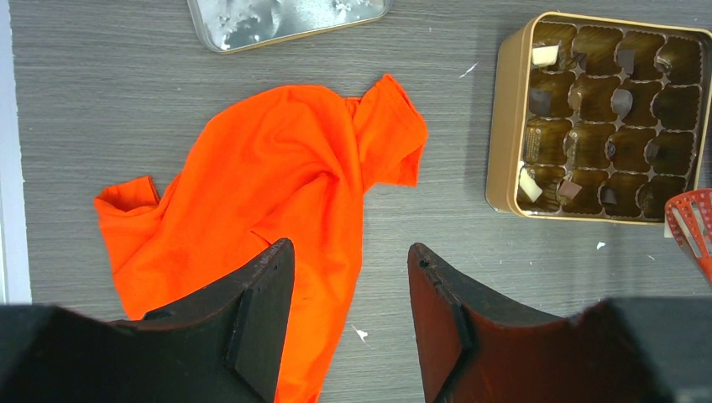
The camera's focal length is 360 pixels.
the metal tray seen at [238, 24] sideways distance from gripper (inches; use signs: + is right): -4
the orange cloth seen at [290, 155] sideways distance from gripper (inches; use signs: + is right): -2
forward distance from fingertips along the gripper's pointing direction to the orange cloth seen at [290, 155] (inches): 7
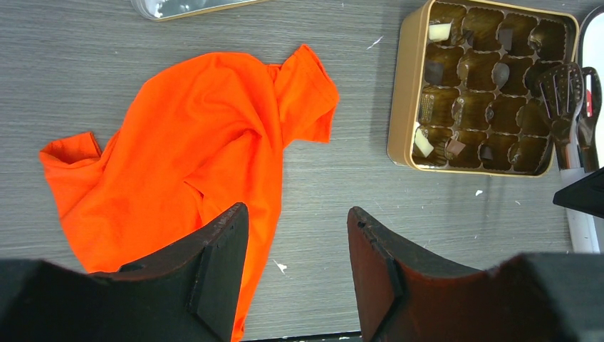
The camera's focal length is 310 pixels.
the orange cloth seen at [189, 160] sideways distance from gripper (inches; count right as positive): -5
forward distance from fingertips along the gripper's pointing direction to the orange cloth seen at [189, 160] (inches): 6
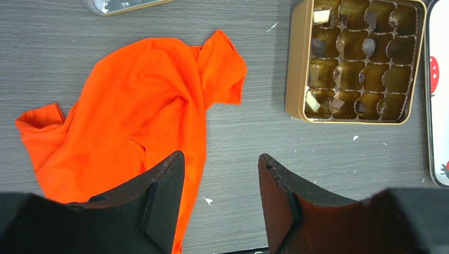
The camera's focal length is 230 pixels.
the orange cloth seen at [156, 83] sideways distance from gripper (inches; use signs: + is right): -4
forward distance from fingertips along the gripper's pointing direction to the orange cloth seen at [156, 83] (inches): 7
